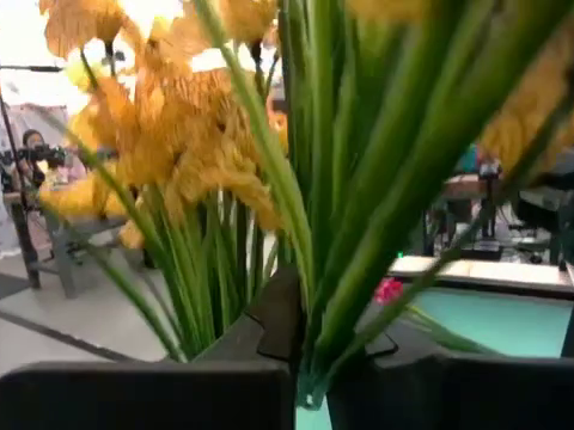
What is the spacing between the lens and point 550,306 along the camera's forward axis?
44.4cm

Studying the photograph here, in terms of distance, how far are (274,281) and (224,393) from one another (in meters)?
0.057

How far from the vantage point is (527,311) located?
1.450 ft

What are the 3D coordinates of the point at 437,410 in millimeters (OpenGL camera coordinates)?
(15, -20, -40)

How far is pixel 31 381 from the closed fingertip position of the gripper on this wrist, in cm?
8.2

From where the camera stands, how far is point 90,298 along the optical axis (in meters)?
2.713

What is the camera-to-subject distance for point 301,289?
8.8 centimetres

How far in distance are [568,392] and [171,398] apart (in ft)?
0.119

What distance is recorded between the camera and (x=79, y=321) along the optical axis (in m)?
2.382

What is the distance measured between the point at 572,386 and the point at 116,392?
0.041m

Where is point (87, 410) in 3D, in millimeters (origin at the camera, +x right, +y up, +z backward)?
(-18, -18, -34)

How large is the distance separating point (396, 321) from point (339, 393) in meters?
0.017

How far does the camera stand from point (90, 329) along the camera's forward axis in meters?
2.287

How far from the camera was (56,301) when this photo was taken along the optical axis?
2.704 m

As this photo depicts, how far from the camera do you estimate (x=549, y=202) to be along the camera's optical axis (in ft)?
0.628

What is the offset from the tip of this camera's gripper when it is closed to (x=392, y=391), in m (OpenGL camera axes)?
(0.008, -0.003, 0.059)

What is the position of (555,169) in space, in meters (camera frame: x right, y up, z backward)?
(0.120, 0.021, -0.177)

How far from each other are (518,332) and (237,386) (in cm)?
45.6

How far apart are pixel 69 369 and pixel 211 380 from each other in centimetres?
1.3

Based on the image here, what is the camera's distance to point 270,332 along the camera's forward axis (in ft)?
0.219

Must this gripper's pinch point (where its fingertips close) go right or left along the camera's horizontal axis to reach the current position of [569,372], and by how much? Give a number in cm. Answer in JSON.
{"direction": "right", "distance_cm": 2.0}
